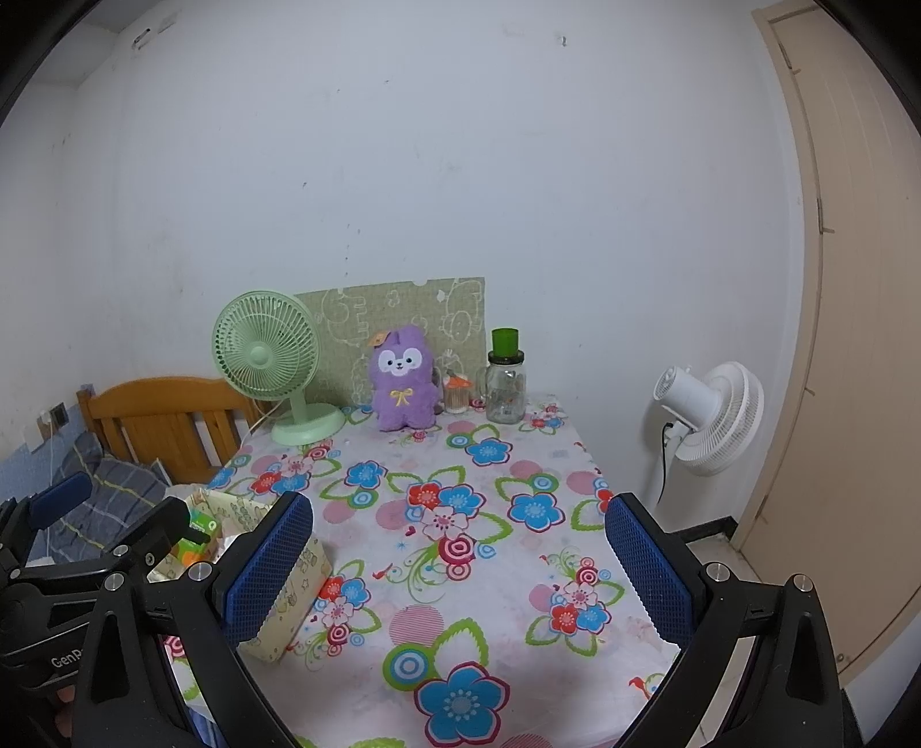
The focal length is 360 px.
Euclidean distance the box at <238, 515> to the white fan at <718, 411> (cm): 94.0
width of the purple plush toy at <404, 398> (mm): 129
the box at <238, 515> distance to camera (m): 0.375
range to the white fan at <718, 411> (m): 0.660
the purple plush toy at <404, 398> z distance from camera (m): 0.714
